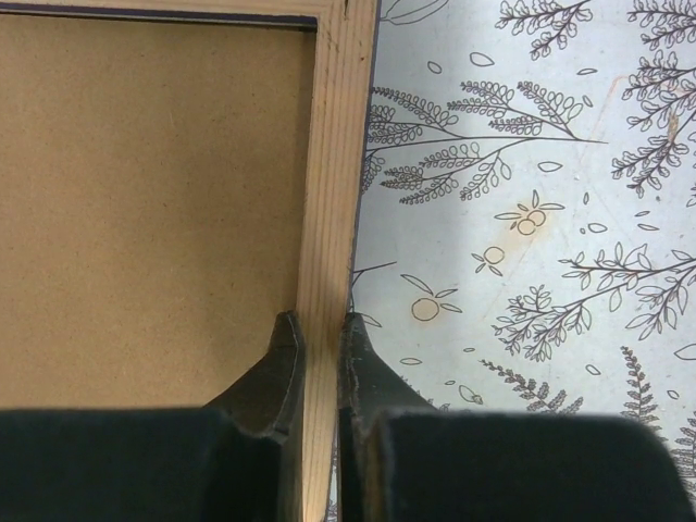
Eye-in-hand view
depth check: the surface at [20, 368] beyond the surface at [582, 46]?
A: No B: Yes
B
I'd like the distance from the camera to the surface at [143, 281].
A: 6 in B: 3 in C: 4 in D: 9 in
A
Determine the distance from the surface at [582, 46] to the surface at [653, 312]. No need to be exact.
3 in
